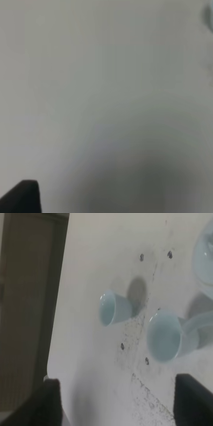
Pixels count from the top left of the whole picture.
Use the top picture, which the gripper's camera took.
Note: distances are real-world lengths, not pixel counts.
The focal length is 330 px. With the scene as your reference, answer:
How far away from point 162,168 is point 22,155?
14.7 cm

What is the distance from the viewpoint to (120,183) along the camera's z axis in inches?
13.36

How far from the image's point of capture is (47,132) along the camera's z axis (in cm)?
36.9

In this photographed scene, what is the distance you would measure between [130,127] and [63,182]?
0.094 m

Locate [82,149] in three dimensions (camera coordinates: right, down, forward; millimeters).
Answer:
(-26, 46, 359)

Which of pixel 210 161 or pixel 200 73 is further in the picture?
pixel 200 73

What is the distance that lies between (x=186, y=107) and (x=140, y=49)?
103 mm

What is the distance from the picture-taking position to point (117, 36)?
44.9 cm

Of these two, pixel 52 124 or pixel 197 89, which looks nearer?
pixel 52 124

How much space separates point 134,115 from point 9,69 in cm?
16.0

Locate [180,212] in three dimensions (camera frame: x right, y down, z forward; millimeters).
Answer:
(73, 105, 324)

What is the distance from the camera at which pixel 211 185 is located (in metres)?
0.340

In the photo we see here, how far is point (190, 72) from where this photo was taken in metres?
0.420

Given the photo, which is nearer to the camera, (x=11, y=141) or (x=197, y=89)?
(x=11, y=141)

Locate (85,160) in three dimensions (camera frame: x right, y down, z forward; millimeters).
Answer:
(-22, 57, 352)

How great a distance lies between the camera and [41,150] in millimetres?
357

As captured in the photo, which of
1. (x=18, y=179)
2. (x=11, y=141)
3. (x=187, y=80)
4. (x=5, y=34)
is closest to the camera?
(x=18, y=179)

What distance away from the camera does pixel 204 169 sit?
0.350 m

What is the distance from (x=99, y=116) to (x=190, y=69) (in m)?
0.135

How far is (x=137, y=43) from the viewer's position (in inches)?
17.45

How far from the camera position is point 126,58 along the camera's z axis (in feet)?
1.405

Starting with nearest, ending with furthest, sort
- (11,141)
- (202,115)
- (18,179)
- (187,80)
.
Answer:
(18,179)
(11,141)
(202,115)
(187,80)

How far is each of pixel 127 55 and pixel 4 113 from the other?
0.546 ft
